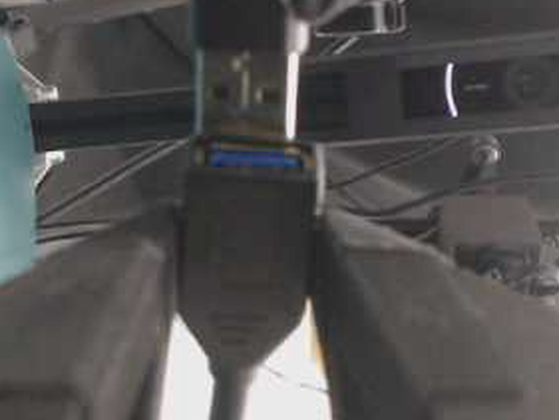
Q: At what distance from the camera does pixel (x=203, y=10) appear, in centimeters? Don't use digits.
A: sixteen centimetres
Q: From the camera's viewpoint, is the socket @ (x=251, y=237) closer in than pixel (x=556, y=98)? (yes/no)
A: yes
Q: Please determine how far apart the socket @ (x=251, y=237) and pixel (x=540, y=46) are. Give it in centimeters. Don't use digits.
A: thirty-four centimetres
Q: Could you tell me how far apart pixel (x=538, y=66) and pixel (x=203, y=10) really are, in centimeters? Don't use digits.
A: thirty-four centimetres
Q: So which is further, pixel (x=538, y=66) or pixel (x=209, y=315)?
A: pixel (x=538, y=66)
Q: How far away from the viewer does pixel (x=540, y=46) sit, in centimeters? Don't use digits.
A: forty-eight centimetres
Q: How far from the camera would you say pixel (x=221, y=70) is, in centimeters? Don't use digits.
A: sixteen centimetres
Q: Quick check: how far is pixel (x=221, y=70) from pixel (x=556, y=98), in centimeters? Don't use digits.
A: thirty-four centimetres
